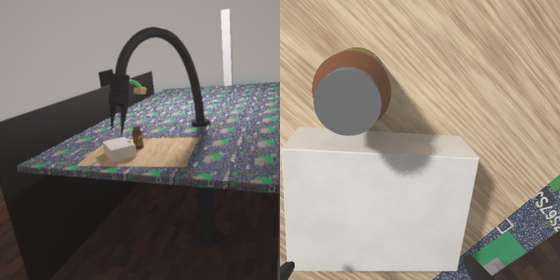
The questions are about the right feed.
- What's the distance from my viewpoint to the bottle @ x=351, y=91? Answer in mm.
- Roughly 124 mm.
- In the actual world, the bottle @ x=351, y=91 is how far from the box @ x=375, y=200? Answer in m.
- Roughly 0.099 m.
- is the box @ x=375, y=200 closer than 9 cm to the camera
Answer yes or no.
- No.
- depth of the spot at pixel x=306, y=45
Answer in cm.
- Roughly 20.3 cm.
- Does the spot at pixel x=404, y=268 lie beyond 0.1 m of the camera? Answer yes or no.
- Yes.
